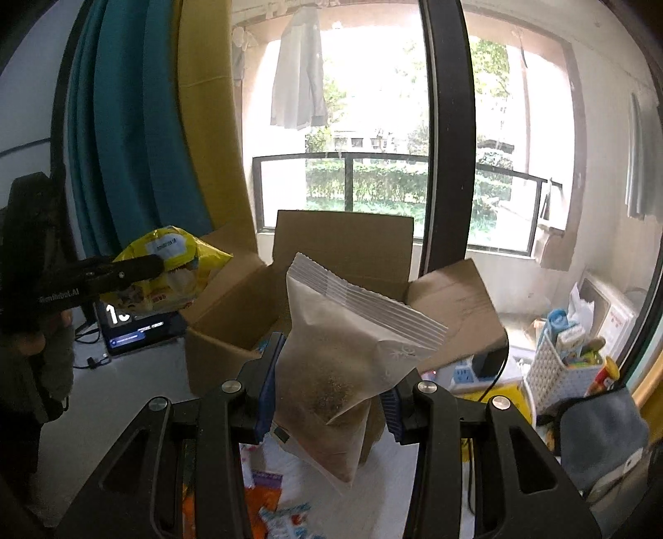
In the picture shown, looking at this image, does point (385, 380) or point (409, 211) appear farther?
point (409, 211)

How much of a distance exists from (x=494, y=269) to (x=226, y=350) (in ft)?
6.29

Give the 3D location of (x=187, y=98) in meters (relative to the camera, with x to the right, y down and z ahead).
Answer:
(-0.222, -0.271, 0.284)

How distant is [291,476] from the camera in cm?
22.4

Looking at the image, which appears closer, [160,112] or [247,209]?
[160,112]

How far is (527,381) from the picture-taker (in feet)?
0.94

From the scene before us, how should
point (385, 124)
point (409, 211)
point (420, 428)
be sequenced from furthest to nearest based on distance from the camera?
point (409, 211) > point (385, 124) > point (420, 428)

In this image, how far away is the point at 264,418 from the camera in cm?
7.2

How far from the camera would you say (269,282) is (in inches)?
19.06

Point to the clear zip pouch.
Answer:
(343,352)

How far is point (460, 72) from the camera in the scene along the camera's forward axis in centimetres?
25.7

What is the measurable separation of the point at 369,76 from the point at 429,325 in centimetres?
176.6

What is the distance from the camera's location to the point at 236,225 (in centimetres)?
44.1

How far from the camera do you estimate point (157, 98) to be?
27.0 cm

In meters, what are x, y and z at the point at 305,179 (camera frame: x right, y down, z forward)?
(-0.178, -0.674, 1.776)

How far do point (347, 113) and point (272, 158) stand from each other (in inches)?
25.38

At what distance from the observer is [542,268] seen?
1.46m

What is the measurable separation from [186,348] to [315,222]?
304 millimetres

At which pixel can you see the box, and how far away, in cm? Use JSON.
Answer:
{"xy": [343, 240], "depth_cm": 44.6}
